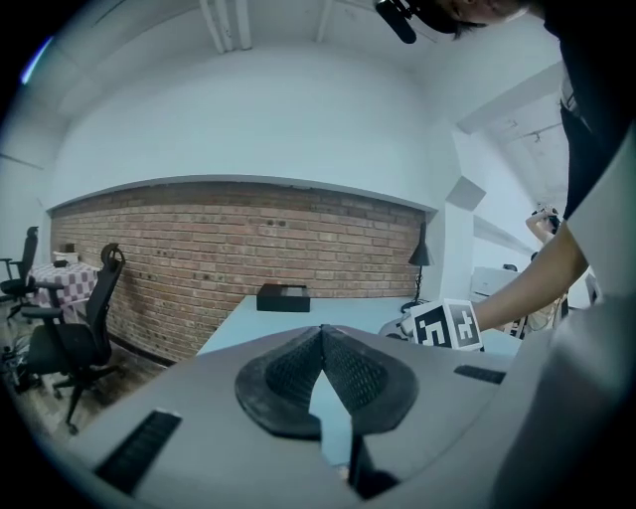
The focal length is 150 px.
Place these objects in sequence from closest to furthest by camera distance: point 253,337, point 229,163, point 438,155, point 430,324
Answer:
point 430,324
point 253,337
point 229,163
point 438,155

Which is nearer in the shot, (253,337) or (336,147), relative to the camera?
(253,337)

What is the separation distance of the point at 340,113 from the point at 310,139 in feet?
1.015

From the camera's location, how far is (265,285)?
0.794 metres

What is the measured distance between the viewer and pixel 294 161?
72.8 cm

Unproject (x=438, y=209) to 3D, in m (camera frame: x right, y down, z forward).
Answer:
(0.864, -0.312, 0.900)

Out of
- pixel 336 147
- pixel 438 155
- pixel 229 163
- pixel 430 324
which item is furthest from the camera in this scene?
pixel 438 155

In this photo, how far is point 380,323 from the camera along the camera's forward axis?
0.628m

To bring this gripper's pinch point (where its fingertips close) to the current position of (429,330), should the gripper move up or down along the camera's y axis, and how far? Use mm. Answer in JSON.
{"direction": "down", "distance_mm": 43}

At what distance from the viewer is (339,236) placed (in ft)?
3.038

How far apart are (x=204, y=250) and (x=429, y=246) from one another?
5.064 feet

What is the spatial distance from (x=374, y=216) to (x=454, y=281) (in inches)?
30.22

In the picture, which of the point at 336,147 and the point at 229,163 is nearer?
the point at 229,163

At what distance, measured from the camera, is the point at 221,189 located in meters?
0.787

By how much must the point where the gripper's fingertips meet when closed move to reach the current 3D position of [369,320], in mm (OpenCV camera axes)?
(227, 270, 544)

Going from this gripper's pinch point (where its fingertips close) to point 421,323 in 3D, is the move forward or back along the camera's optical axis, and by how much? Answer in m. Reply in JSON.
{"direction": "forward", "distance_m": 0.053}

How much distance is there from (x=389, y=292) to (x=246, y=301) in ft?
3.043

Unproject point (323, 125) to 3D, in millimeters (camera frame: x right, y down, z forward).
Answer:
(24, -757, 742)

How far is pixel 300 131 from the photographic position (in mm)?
723

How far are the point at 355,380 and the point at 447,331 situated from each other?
0.456 ft

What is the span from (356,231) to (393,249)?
1.013ft

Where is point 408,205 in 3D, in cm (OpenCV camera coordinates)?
(62.1, -32.6, 93.0)

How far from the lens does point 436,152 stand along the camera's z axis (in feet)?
2.791

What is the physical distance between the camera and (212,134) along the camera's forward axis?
0.630 metres

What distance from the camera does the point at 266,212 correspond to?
2.772 ft

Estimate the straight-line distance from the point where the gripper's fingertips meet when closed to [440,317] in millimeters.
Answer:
139

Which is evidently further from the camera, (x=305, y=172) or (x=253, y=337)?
(x=305, y=172)
